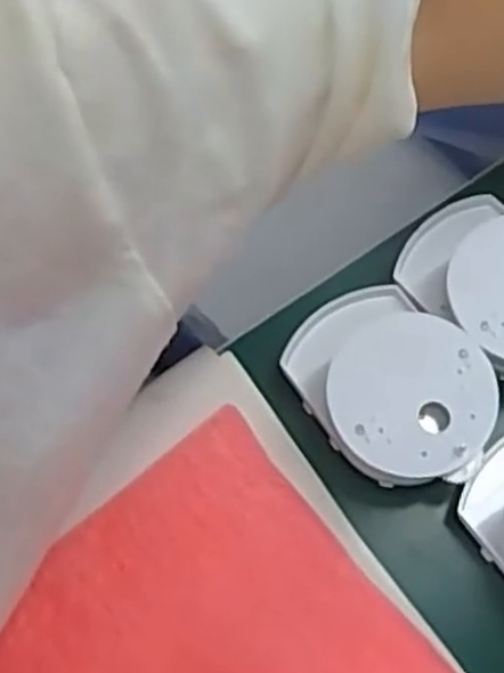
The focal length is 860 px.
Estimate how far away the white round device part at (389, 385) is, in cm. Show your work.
Edge pixels: (315, 311), (479, 458)
Actual size ≈ 8.5 cm
Size in the image = √((479 - 315)² + (458 - 311)²) = 220 px
Distance = focal length × actual size / size in the image = 860 × 8.5 / 220 = 33.2 cm
